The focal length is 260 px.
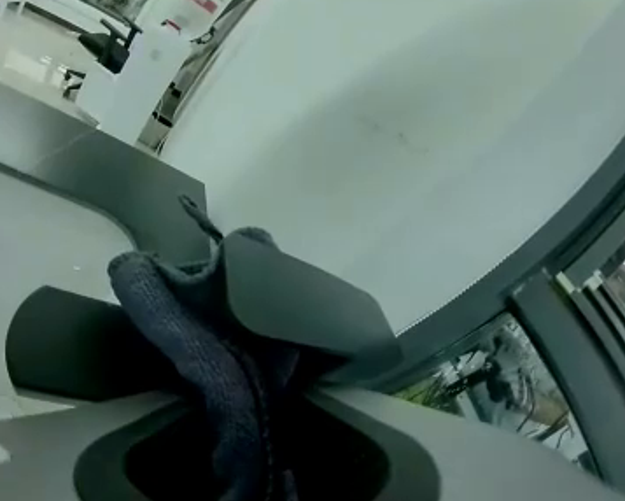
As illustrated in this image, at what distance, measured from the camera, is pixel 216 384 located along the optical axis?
2.97 inches

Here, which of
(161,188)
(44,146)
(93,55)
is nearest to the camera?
(44,146)

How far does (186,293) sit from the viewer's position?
0.285 feet

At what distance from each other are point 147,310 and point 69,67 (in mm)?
3004

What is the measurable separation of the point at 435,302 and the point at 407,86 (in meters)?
0.270

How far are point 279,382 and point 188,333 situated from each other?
37mm

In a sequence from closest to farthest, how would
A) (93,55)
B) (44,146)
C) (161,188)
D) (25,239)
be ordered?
(25,239) < (44,146) < (161,188) < (93,55)

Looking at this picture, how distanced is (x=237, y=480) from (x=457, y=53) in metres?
0.377

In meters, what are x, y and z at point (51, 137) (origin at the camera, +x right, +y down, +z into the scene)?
(-0.346, -0.157, 0.235)

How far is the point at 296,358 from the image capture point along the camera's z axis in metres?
0.094

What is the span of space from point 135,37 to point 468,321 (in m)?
2.743

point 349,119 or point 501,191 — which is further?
point 349,119

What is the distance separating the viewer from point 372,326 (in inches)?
5.01

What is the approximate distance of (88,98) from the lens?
3.970 ft

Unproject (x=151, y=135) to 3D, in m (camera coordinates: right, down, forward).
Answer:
(-1.193, -0.885, 1.668)

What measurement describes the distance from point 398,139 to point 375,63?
0.159m

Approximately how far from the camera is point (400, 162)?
0.242 meters

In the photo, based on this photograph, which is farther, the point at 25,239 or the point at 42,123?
the point at 42,123

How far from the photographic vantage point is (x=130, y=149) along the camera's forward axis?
1.165 feet

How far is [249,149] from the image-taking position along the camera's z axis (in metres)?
0.481

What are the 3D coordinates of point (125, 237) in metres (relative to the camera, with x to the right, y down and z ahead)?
(-0.221, -0.016, 0.265)

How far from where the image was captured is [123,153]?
338mm

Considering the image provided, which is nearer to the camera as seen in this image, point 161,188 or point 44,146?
point 44,146
